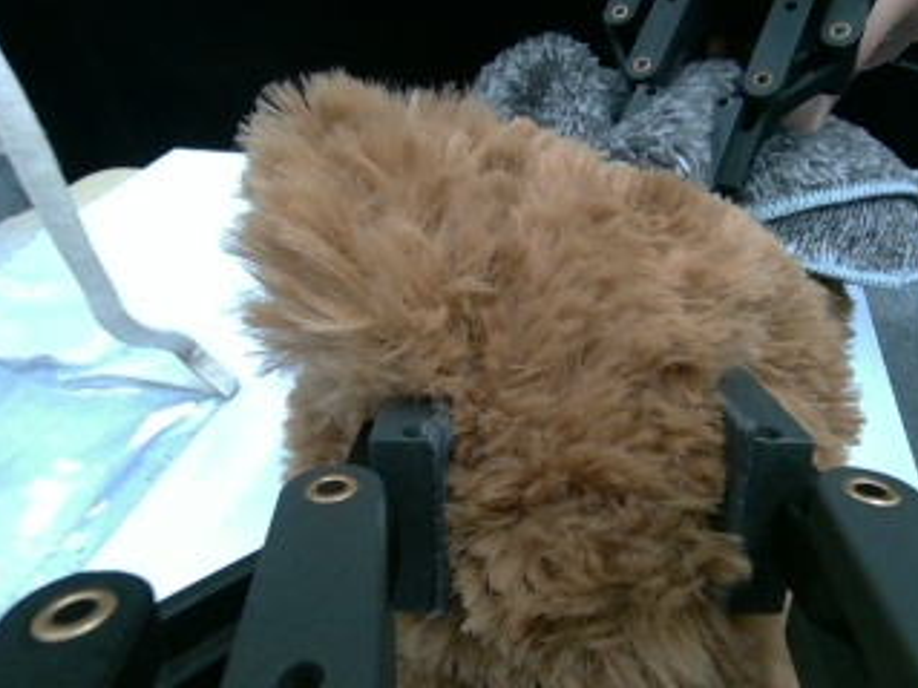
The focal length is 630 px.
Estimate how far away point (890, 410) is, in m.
0.259
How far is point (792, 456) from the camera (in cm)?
7.6
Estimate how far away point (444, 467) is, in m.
0.082
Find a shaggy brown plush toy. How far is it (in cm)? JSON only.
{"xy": [505, 277], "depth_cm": 9.2}
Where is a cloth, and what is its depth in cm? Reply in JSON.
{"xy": [835, 191], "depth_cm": 18.0}
